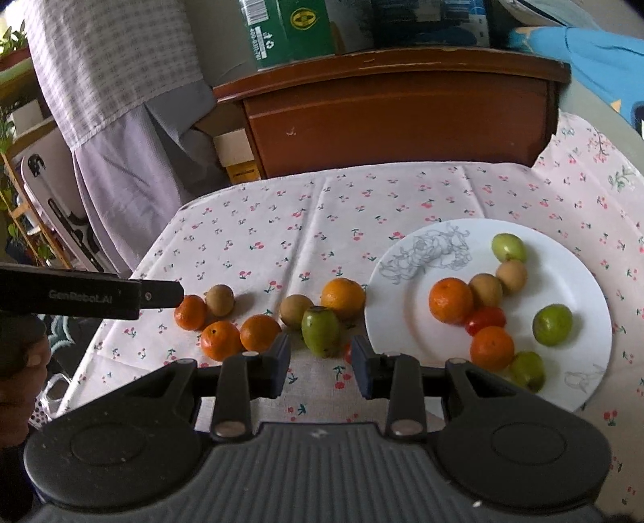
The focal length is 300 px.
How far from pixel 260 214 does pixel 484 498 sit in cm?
38.1

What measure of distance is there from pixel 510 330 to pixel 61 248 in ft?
3.236

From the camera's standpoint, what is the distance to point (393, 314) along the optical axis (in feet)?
0.693

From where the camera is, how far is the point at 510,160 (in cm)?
34.6

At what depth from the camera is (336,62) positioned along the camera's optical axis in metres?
0.299

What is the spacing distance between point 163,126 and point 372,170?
42.2 centimetres

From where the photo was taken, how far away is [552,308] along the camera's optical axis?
0.158m

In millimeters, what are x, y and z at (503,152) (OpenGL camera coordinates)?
(262, 167, -341)

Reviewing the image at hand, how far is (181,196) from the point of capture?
0.567 metres

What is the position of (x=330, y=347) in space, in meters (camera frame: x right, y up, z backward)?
(0.008, -0.053, -0.203)

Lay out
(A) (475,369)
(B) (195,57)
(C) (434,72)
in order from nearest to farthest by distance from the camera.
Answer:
(A) (475,369), (C) (434,72), (B) (195,57)

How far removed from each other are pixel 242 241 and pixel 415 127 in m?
0.269

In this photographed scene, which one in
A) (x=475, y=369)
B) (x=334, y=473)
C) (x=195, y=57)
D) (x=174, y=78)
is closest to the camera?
(x=334, y=473)

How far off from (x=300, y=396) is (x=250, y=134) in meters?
0.380

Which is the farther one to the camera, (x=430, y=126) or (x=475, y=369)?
(x=430, y=126)

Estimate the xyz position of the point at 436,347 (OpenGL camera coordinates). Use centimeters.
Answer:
(8.1, -5.3, -19.0)

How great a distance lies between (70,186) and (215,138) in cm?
43.0

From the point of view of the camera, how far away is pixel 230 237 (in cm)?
36.1

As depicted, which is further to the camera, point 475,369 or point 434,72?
point 434,72

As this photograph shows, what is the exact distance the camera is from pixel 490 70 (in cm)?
25.8

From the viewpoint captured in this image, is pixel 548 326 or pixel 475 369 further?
pixel 548 326

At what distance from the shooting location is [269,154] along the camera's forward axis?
42.9 centimetres

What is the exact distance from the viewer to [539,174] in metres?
0.317
